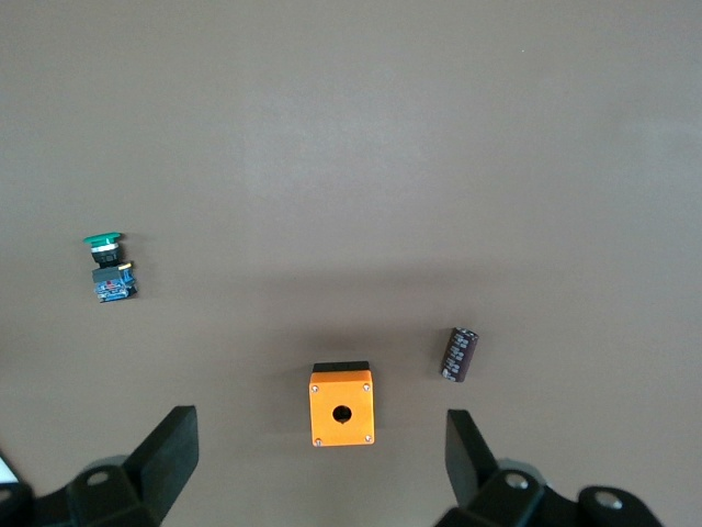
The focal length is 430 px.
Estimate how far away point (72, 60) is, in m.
0.482
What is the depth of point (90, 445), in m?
0.551
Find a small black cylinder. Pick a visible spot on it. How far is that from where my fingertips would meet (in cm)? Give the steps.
Where the fingertips would meet: pixel (325, 419), depth ≈ 16.4 cm
Small black cylinder: pixel (462, 345), depth ≈ 52.1 cm
Forward = object depth − fingertip depth = 52.1 − 16.4 = 35.7 cm
Right of the fingertips ≈ 14.4 cm
Down from the fingertips ≈ 3.9 cm
Total distance = √(forward² + right² + down²) = √(35.7² + 14.4² + 3.9²) = 38.7 cm
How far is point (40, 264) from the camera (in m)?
0.516
